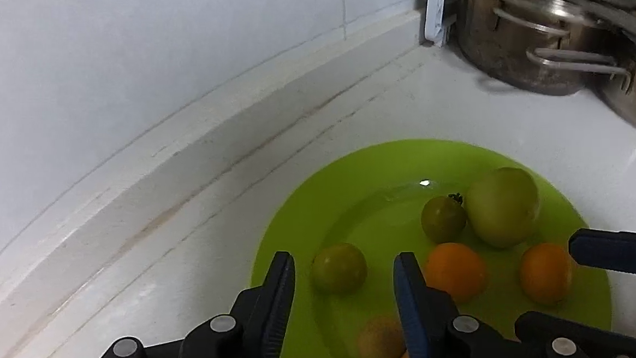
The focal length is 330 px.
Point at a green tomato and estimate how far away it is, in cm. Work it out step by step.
Location: (340, 264)
Opposite edges: (311, 268), (367, 268)
Span in pixels = 367 - 311 = 56 px
Physical span ≈ 3.1 cm
Depth = focal length · physical span / span in pixels = 330 · 3.1 / 56 = 18.3 cm
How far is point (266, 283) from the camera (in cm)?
10.1
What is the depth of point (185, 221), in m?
0.231
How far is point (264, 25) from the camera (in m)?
0.241
